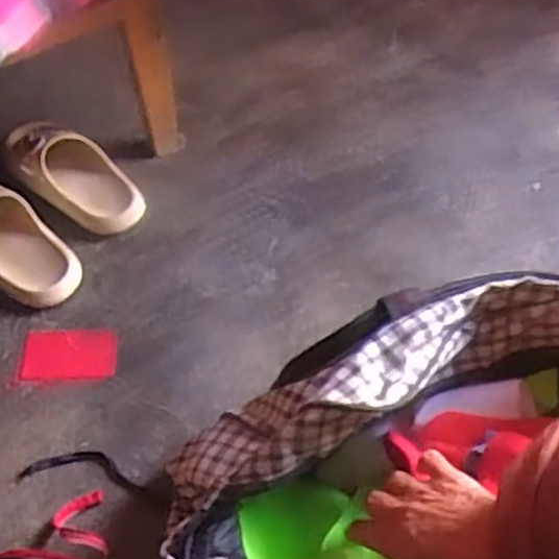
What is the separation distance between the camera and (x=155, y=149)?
1.016 meters

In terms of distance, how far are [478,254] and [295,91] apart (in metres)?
0.355

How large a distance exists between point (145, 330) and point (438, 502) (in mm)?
426

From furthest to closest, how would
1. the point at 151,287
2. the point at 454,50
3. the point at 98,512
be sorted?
the point at 454,50, the point at 151,287, the point at 98,512

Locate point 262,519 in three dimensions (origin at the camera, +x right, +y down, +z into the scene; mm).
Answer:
(-15, 212, 691)

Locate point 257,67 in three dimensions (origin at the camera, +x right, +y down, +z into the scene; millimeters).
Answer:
(-32, -298, 1104)

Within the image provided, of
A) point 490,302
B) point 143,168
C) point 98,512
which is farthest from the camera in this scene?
point 143,168

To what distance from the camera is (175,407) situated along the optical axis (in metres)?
0.800

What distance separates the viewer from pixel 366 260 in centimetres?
90.5

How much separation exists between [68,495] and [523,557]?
0.460 meters

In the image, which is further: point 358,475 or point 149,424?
point 149,424

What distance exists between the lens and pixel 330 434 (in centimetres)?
59.2

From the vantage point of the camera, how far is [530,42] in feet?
3.773

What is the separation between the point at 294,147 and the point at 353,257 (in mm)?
195

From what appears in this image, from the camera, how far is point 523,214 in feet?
3.117

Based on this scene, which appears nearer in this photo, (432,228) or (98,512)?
(98,512)

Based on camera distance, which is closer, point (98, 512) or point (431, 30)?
point (98, 512)

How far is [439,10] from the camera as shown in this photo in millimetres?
1152

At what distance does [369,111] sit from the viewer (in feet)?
3.437

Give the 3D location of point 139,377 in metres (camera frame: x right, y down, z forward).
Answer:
(-0.148, 0.103, 0.820)

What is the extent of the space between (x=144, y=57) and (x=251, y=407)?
0.455 metres

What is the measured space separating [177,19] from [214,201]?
0.297m

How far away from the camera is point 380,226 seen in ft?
3.060
